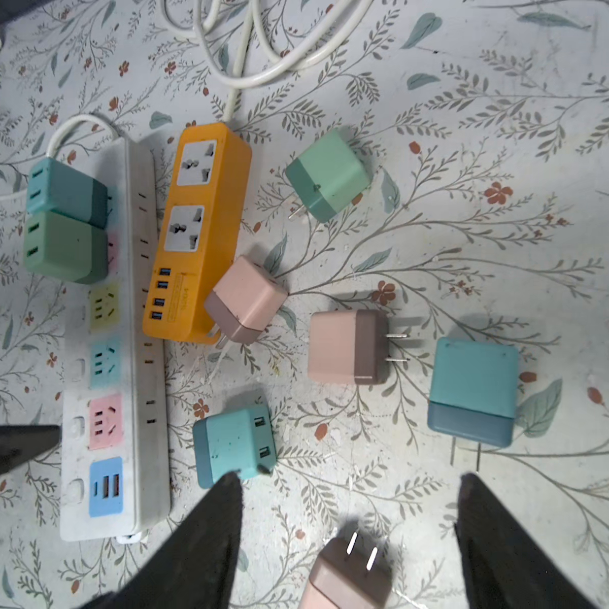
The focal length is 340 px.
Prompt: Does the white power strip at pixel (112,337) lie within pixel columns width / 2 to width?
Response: No.

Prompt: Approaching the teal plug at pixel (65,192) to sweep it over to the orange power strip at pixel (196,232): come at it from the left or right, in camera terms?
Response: Left.

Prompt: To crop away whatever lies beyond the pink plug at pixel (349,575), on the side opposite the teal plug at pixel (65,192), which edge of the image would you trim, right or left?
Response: Right.

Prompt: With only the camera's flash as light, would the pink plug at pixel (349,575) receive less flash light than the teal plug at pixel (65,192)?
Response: No.

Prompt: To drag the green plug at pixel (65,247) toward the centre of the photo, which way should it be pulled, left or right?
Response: Right.

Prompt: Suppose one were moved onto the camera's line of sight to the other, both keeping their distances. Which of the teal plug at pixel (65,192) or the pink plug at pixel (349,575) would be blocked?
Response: The teal plug.

